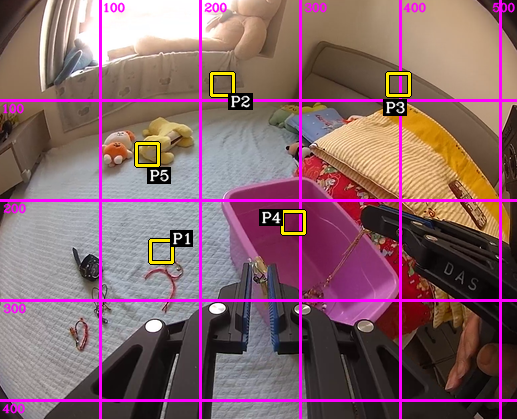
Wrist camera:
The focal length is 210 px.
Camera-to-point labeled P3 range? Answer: 75.4 cm
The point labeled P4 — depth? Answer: 58.4 cm
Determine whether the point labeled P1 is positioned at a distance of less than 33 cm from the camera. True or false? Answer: False
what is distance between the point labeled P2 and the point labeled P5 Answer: 72.7 cm
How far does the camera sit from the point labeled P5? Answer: 70.0 cm
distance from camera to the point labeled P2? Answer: 110.3 cm
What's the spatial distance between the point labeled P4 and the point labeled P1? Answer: 37.4 cm
